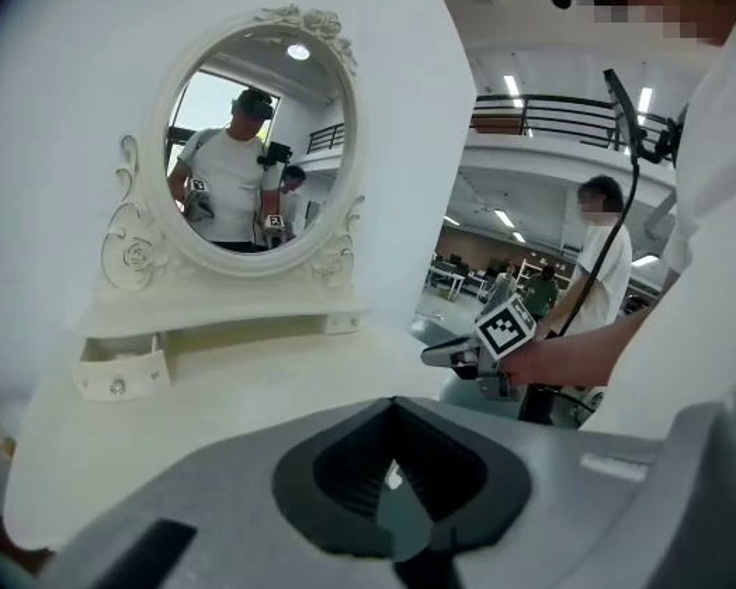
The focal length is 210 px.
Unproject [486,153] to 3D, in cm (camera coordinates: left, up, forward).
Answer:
(-200.8, 246.0, 295.6)

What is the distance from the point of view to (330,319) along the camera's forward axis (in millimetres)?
596

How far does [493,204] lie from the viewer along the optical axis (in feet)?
14.869

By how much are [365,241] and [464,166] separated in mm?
3860

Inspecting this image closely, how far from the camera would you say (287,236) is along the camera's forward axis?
0.554 meters

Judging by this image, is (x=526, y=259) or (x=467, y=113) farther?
(x=526, y=259)

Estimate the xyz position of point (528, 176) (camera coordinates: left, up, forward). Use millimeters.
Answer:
(-2577, 1955, 2643)

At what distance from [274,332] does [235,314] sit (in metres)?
0.155

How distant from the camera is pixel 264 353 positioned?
46.3 centimetres

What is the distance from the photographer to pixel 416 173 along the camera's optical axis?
31.74 inches

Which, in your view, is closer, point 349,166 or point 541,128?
point 349,166

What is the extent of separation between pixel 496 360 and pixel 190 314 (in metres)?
0.558

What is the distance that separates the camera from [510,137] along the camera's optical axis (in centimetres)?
251.7

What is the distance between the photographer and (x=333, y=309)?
586 millimetres

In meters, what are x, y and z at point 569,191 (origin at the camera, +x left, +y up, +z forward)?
(-3.296, 1.743, 2.437)

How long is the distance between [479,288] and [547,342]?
5.472 meters

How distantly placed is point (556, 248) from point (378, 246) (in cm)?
592.0

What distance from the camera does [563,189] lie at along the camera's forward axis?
249.3cm

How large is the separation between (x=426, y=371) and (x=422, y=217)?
70.5cm

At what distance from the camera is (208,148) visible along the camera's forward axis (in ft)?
1.183

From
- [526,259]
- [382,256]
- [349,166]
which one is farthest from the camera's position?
[526,259]

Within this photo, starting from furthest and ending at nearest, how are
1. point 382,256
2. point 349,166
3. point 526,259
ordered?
1. point 526,259
2. point 382,256
3. point 349,166

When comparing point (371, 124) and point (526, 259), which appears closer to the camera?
point (371, 124)
